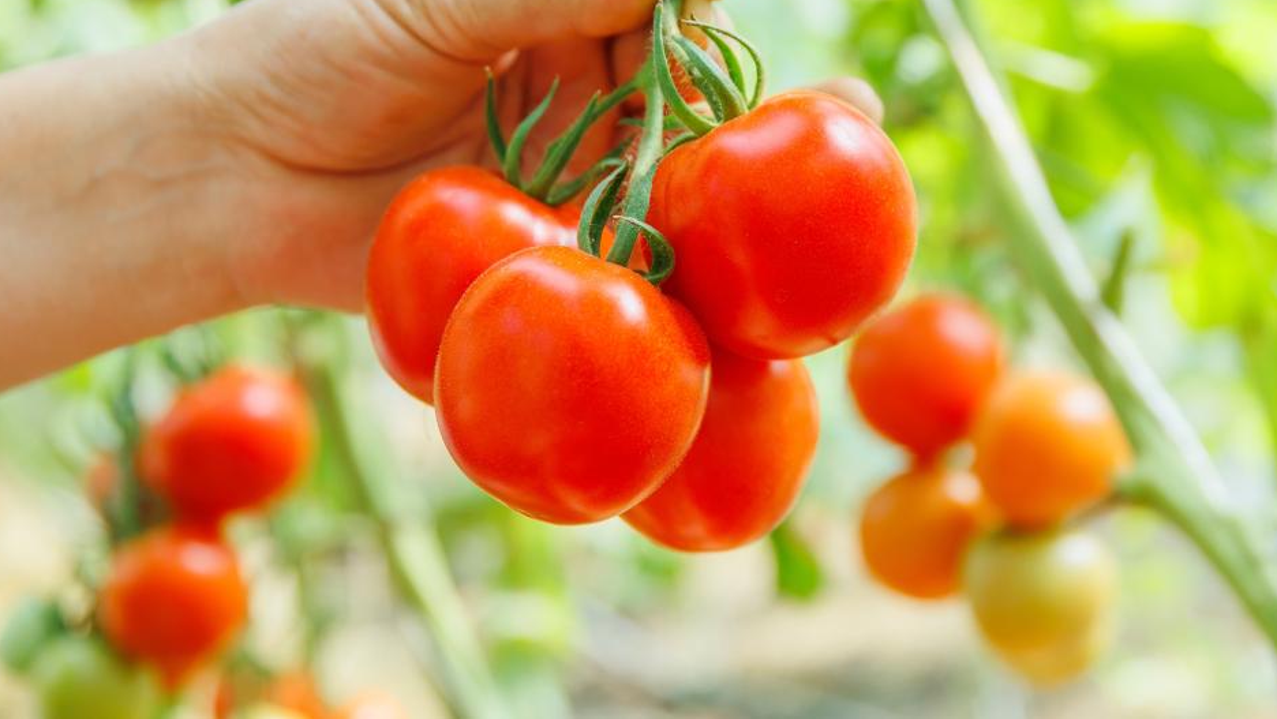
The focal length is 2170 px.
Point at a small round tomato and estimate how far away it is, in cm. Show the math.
Location: (569, 385)
Endpoints: (463, 298), (671, 471)
Span in the image = √((671 - 463)² + (471 - 298)²) = 271 px
Actual span ≈ 6.3 cm
Depth = focal length × actual span / span in the image = 2170 × 6.3 / 271 = 50.4 cm
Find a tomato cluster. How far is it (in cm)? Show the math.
Location: (1000, 487)
Endpoints: (909, 302), (1077, 674)
Span in the image = √((1077 - 909)² + (674 - 302)²) = 408 px
Actual span ≈ 15.4 cm
Depth = focal length × actual span / span in the image = 2170 × 15.4 / 408 = 81.9 cm
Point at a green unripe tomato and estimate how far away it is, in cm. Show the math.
Location: (1044, 602)
Endpoints: (992, 538), (1093, 662)
Span in the image = √((1093 - 992)² + (662 - 538)²) = 160 px
Actual span ≈ 6.0 cm
Depth = focal length × actual span / span in the image = 2170 × 6.0 / 160 = 81.4 cm
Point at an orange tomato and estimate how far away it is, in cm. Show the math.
Location: (1048, 448)
Endpoints: (1004, 515), (1092, 384)
Span in the image = √((1092 - 1004)² + (515 - 384)²) = 158 px
Actual span ≈ 5.7 cm
Depth = focal length × actual span / span in the image = 2170 × 5.7 / 158 = 78.3 cm
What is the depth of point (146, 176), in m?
0.697
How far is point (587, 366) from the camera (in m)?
0.503
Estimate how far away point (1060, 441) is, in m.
0.770
